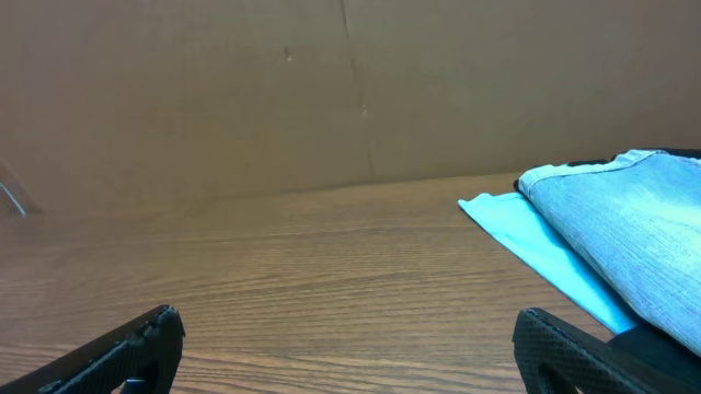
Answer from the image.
Measured from the camera, pixel (241,27) is 0.551 m away.
A straight line from the sky-blue garment near (538,252) to pixel (291,188) would be 0.440 m long.
In the depth comparison of the shorts near (634,229) and the sky-blue garment near (538,252), the closer one is the shorts.
The depth of pixel (455,180) is 0.604 m.
The real-world distance between pixel (477,100) and the shorts near (634,229) is approximately 0.308 m.
